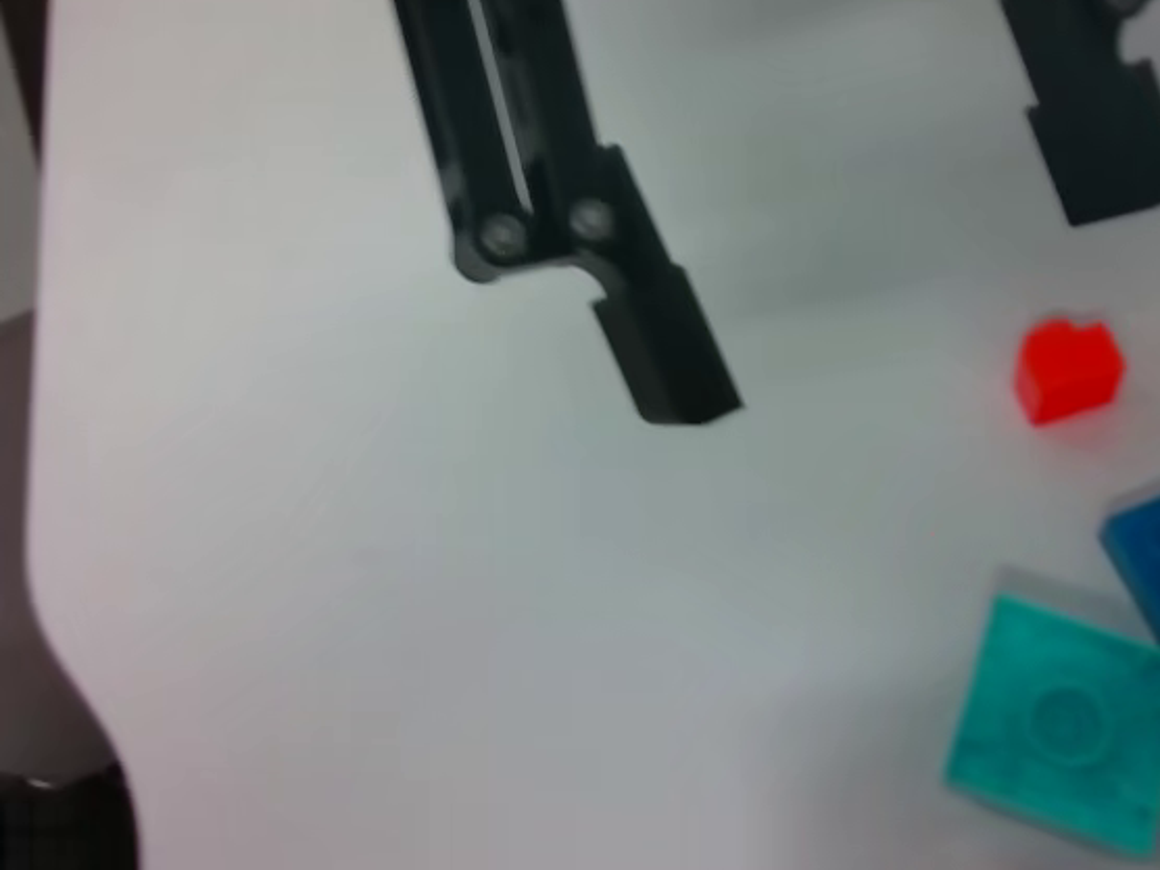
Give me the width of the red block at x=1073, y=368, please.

about 1.8 centimetres

